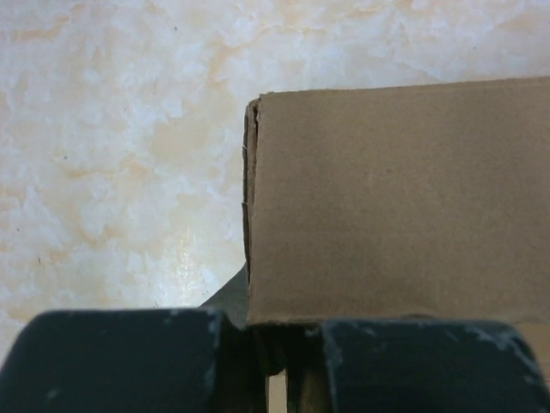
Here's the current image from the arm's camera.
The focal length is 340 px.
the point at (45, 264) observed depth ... 28.6 centimetres
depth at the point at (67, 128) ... 28.7 centimetres
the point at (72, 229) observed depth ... 28.3 centimetres
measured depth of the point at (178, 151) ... 27.1 centimetres
